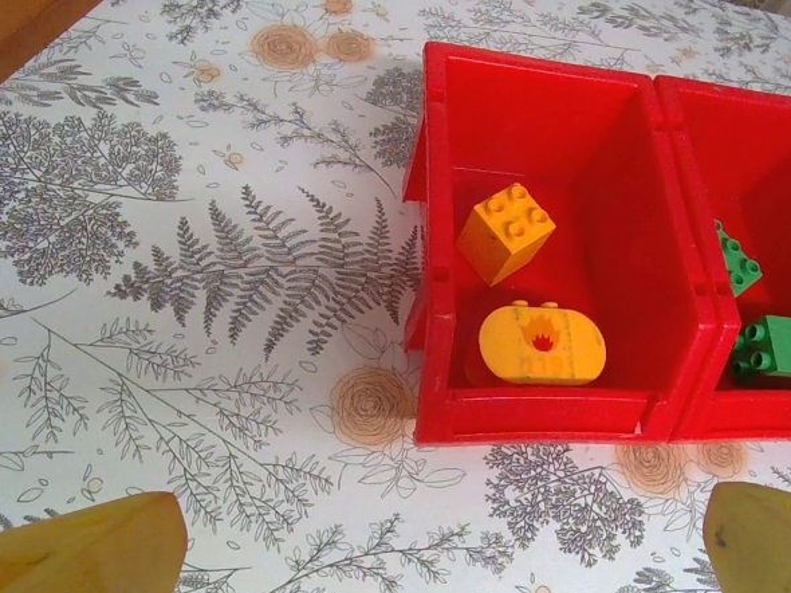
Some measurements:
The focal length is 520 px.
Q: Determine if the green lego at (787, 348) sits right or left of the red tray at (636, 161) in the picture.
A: Right
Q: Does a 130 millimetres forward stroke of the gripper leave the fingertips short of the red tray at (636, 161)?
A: Yes
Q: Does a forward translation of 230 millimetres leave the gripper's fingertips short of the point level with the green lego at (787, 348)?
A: No
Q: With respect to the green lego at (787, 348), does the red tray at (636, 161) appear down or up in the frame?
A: Up
